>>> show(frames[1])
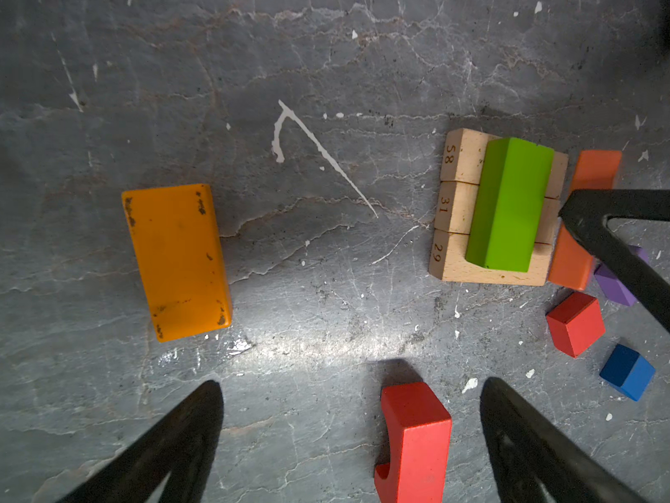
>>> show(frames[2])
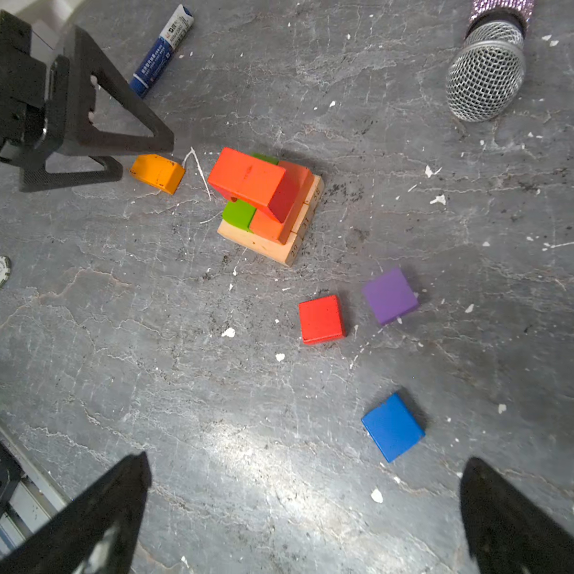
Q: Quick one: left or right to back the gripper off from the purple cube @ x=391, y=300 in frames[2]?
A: left
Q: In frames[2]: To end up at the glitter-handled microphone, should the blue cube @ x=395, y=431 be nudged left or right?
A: right
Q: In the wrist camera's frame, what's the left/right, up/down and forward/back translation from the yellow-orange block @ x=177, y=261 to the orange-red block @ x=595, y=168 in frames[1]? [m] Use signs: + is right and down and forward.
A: 0.181, -0.038, 0.014
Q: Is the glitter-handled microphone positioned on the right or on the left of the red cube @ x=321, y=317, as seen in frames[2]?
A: right
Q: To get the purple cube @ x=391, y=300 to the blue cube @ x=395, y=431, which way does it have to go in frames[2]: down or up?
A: down
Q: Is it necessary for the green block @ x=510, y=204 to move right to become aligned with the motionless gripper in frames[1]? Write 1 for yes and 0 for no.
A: 0
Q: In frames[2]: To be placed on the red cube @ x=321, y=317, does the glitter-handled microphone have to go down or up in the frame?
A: down
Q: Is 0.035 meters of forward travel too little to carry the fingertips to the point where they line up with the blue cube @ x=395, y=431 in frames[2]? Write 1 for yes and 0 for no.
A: 1
